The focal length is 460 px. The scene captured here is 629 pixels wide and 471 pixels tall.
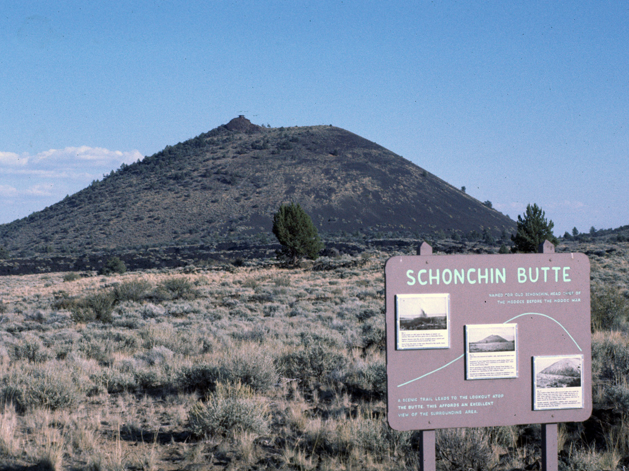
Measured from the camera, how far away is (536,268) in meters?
3.34

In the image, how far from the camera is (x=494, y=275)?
3.31 metres

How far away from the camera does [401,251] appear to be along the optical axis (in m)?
58.8

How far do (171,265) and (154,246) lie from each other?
30.4 metres

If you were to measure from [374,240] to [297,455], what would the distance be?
2828 inches

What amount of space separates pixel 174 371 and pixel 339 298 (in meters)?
11.6

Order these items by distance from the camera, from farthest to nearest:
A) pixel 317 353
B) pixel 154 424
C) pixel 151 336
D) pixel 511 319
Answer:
pixel 151 336 → pixel 317 353 → pixel 154 424 → pixel 511 319

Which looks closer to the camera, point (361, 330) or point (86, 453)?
point (86, 453)

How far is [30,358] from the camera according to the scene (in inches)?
348

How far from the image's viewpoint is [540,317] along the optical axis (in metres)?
3.32

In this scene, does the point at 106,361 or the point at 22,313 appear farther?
the point at 22,313

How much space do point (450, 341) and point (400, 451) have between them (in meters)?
1.70

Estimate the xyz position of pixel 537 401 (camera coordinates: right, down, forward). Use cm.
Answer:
(158, 118, 322)

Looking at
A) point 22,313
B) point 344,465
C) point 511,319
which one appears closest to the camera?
point 511,319

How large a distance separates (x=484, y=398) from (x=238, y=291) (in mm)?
20679

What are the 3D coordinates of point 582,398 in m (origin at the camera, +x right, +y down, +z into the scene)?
(1.92, 1.17, 3.26)

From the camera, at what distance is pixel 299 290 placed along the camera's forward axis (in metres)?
22.2

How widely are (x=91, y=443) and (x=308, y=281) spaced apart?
924 inches

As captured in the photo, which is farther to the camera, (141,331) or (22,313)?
(22,313)

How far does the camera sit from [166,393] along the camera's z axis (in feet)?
21.5

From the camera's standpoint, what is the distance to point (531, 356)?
3.27 meters

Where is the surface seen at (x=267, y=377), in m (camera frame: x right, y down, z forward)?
(-0.65, 1.98, 6.44)

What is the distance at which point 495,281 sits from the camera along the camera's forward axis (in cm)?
331
